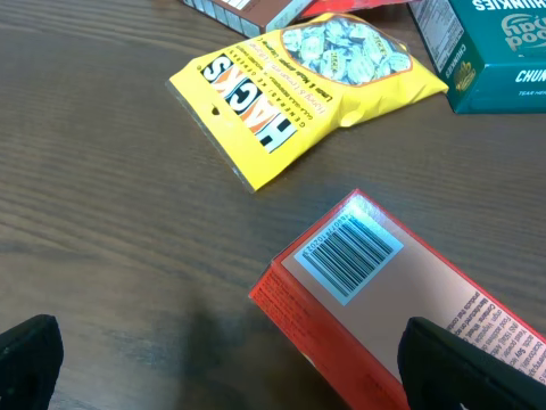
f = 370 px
If a person carried the red-orange carton seen at (358,277) to the yellow packet seen at (319,75), would they be moving it farther from the camera or closer to the camera?
(A) farther (B) closer
(A) farther
Relative position in the image: is the teal packet seen at (505,44) right or left of the red-orange carton seen at (358,277)?
(A) right (B) left
(A) right
Should the gripper move down or up in the image if it needs to back off from the yellow packet seen at (319,75)?
(A) up (B) down
(B) down
Which way do you shift the gripper sideways to widen the gap between it and the yellow packet seen at (319,75)?
(A) left (B) right
(A) left
gripper goes 11 cm forward, fingertips short of the teal packet seen at (505,44)?
(A) No (B) Yes
(B) Yes
